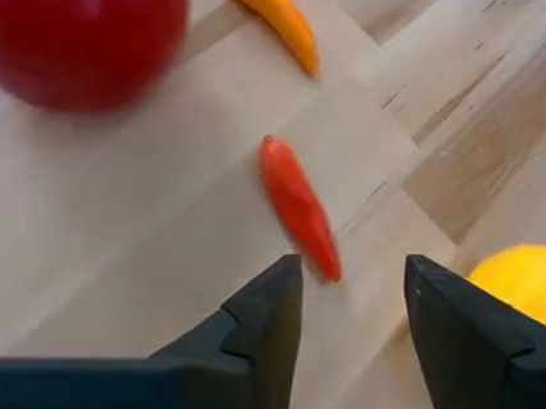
To center on the yellow fruit, the arm must translate right.
The yellow fruit appears at a camera distance of fourteen centimetres.
